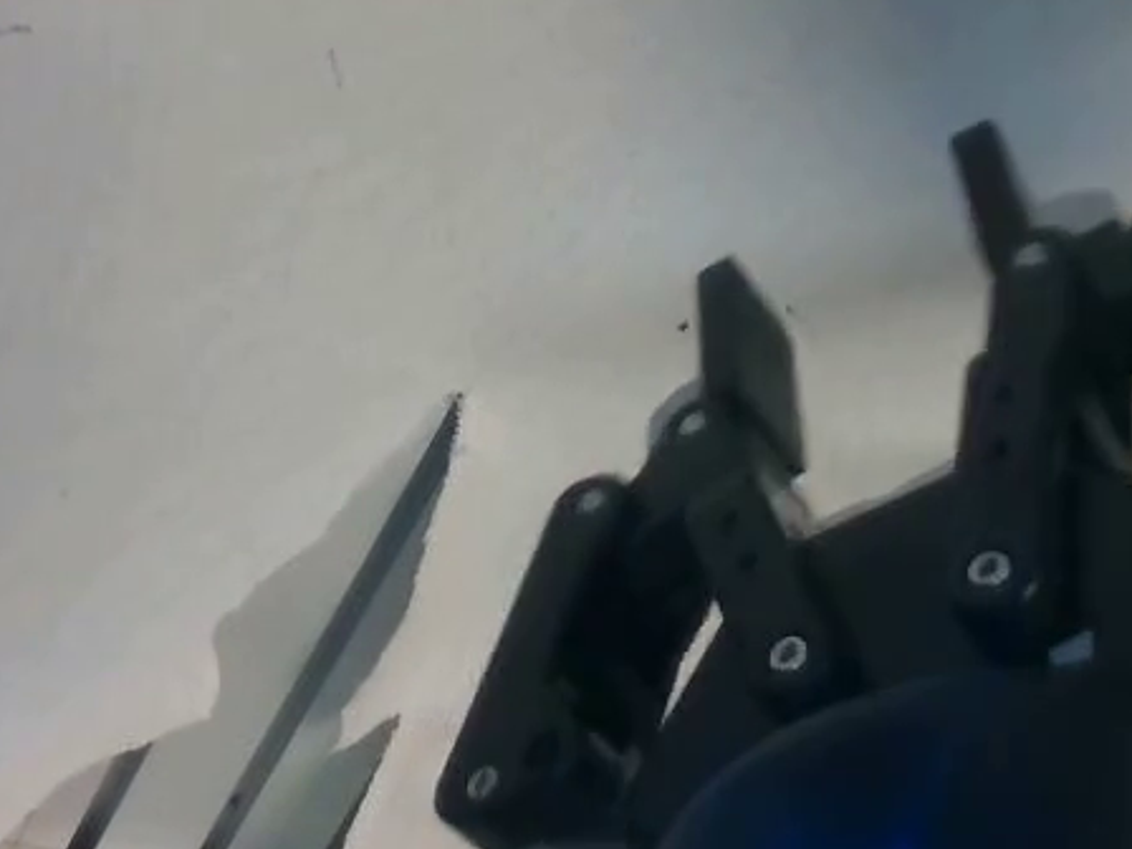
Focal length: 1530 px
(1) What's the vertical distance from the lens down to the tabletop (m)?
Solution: 0.398 m
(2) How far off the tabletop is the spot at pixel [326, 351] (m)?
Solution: 0.000 m
